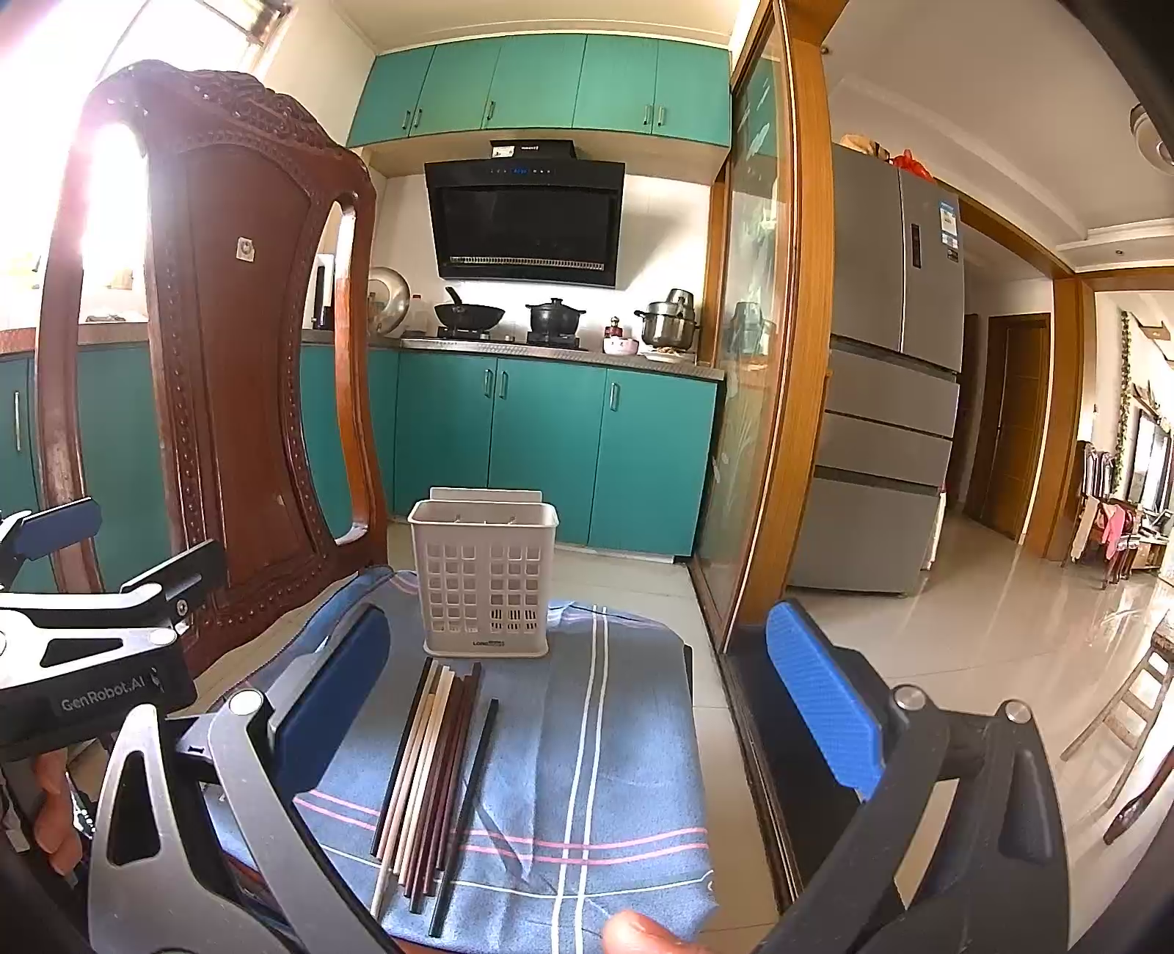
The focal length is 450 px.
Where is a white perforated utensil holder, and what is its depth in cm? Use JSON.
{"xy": [483, 555], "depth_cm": 41.6}
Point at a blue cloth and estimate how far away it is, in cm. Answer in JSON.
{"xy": [593, 753], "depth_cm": 31.7}
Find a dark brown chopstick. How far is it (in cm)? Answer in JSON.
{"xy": [486, 726], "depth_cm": 33.9}
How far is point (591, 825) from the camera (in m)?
0.242
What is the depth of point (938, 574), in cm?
180.7
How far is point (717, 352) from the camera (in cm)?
176.8
